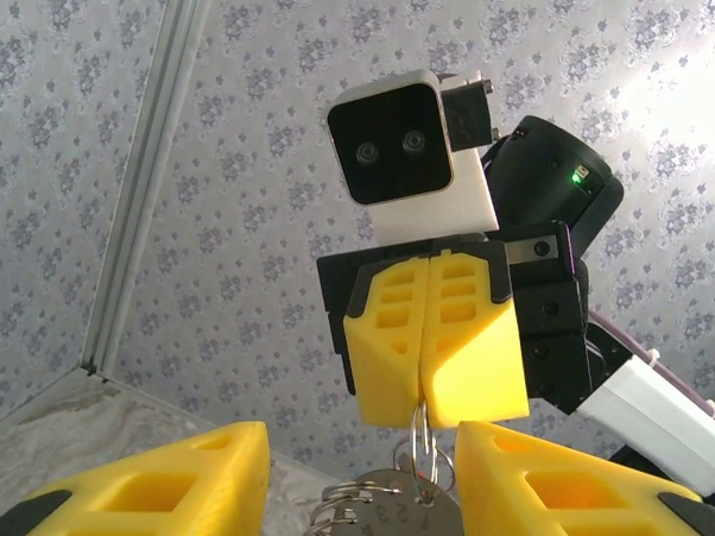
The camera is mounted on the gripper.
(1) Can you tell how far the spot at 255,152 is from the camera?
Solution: approx. 71.5 cm
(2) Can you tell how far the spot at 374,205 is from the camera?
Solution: approx. 18.9 cm
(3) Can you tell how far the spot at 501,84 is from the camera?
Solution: approx. 64.5 cm
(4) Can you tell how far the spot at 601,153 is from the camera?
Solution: approx. 65.4 cm
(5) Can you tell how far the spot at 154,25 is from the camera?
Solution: approx. 63.1 cm
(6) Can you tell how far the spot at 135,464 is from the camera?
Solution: approx. 7.2 cm
